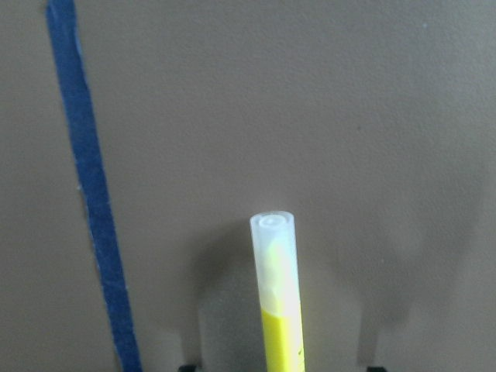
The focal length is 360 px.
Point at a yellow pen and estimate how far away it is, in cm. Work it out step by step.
Location: (273, 228)
Endpoints: (258, 293), (299, 290)
Size in pixels = √((299 − 258)² + (293 − 290)²) = 41 px
Physical size ≈ 1.6 cm
Depth = focal length × physical size / size in pixels = 360 × 1.6 / 41 = 14.0 cm
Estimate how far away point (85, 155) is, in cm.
12.9
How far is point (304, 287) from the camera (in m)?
0.146
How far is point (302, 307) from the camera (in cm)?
14.9
